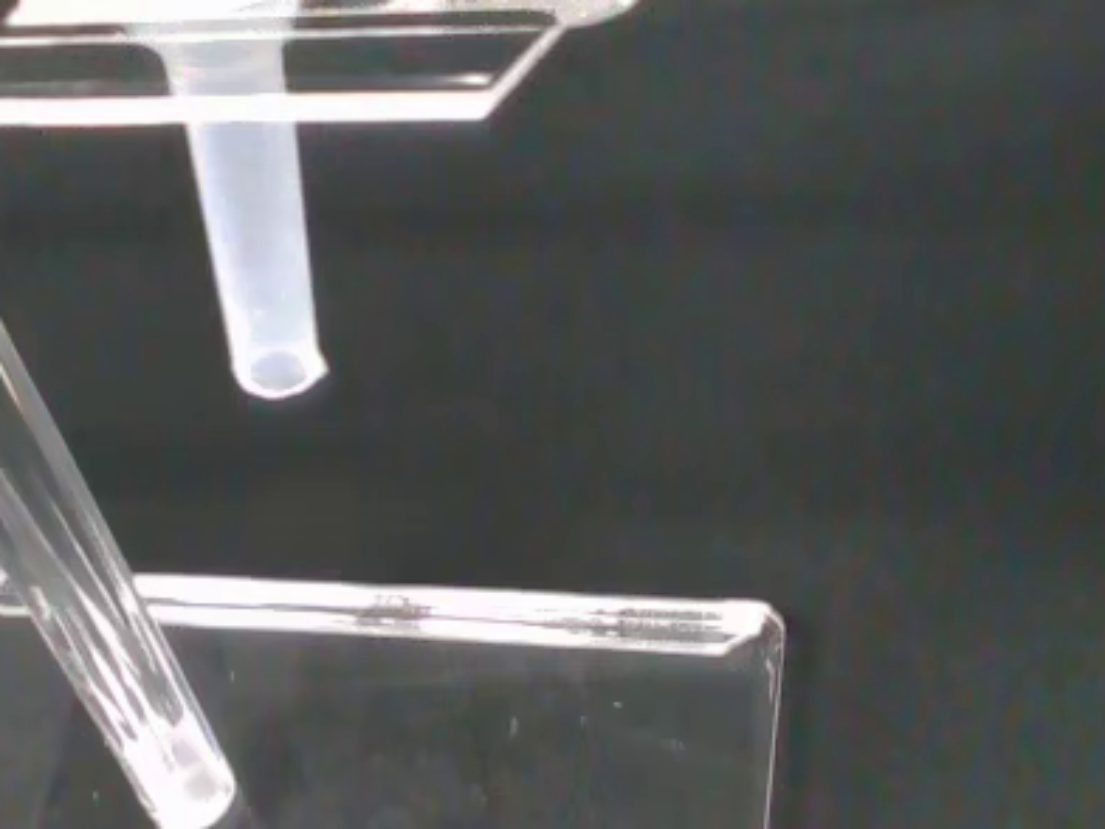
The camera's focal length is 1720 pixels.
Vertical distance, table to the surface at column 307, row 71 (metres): 0.181
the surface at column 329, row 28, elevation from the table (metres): 0.184
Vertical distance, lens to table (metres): 0.255
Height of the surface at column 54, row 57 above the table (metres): 0.182
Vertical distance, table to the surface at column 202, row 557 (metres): 0.000
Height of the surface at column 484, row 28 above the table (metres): 0.184
